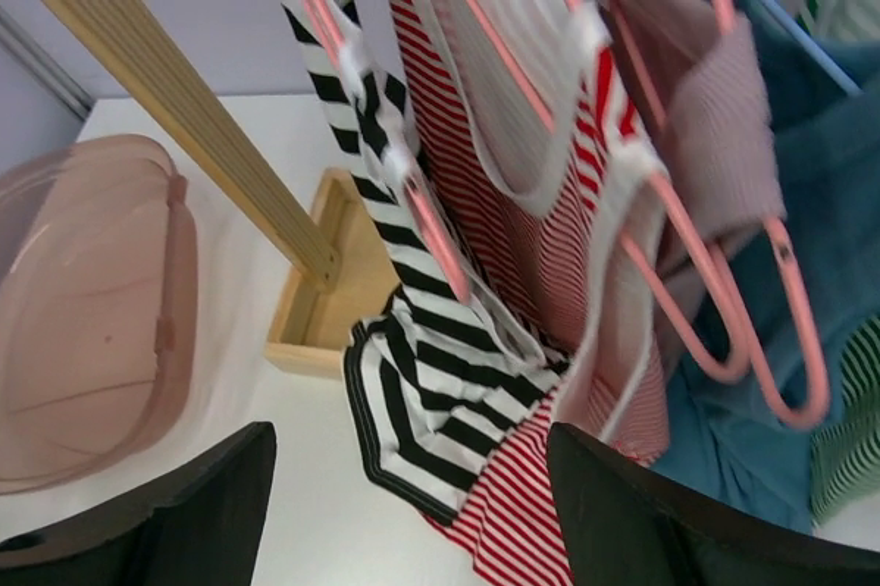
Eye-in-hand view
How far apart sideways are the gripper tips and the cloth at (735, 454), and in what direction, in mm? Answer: Close to 234 millimeters right.
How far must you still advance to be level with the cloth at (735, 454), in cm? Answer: I'd say 13.2 centimeters.
